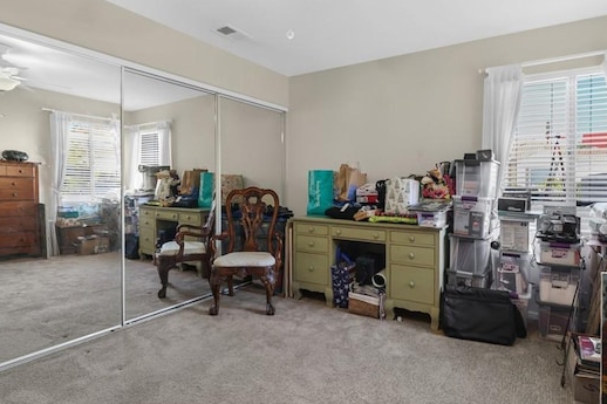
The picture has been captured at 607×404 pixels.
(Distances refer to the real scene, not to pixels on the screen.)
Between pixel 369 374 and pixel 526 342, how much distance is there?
4.30 ft

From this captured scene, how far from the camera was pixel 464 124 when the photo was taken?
3110mm

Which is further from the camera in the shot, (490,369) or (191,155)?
(191,155)

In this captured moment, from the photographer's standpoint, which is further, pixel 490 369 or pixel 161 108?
pixel 161 108

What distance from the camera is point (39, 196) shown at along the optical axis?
2476 millimetres

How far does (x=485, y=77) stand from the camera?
9.69ft

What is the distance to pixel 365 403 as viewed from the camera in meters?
1.84

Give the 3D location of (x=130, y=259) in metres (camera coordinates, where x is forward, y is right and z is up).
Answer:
(2.92, -1.46, -0.48)

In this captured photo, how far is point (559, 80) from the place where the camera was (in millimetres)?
2726

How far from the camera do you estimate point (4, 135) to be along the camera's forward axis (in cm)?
226

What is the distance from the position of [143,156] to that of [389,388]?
2.61 meters

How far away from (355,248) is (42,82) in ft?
9.91

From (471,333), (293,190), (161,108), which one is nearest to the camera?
(471,333)

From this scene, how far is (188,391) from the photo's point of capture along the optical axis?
1995 mm

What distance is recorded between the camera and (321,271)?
3.35m

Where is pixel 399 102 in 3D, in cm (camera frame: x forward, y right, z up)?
(347, 105, 109)

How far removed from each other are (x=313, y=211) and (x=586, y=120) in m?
2.65

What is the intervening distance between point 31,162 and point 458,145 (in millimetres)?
3531

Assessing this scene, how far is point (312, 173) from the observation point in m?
3.69

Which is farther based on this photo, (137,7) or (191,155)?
(191,155)

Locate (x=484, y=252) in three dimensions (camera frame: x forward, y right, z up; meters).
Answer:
(2.80, 1.58, -0.43)

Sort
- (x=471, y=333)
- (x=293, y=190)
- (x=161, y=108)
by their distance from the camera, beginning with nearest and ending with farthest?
(x=471, y=333) < (x=161, y=108) < (x=293, y=190)

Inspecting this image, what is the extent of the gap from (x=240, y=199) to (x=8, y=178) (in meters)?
1.87
